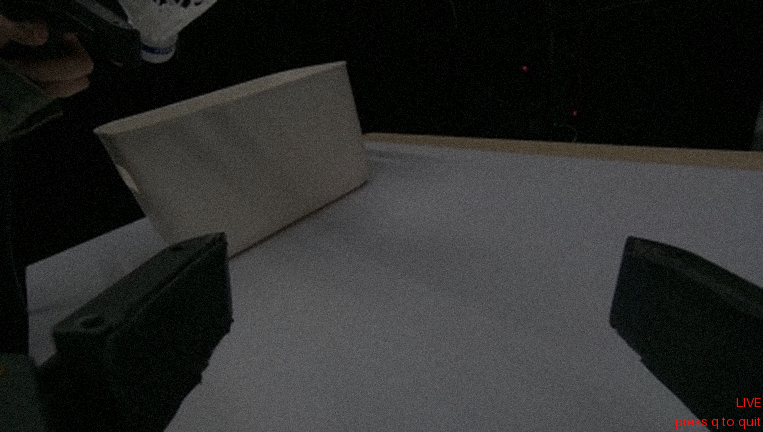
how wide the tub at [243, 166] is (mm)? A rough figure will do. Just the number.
244
